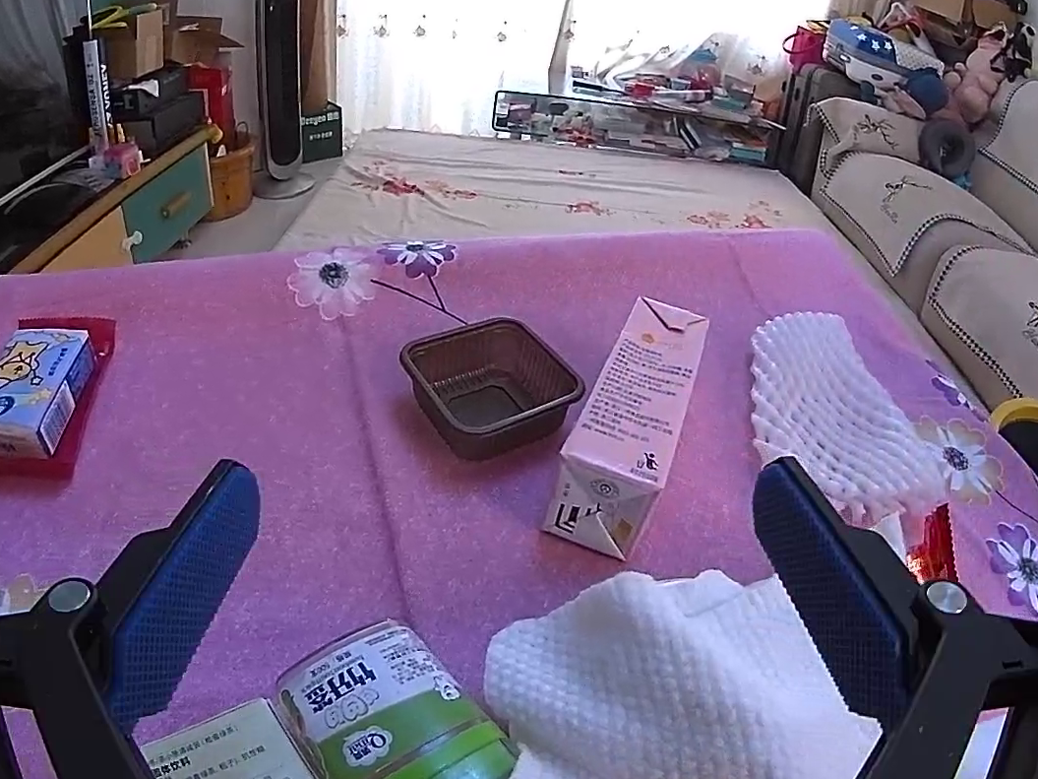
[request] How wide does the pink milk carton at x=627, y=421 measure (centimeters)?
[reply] 3.9 cm
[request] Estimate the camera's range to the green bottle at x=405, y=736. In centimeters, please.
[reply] 11.9 cm
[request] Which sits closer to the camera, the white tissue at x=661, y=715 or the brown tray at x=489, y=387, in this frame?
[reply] the white tissue
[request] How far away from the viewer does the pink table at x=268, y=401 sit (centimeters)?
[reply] 28.0 cm
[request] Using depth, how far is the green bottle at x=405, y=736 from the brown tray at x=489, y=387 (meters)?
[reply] 0.192 m
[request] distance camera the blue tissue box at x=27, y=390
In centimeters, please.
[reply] 22.4 cm
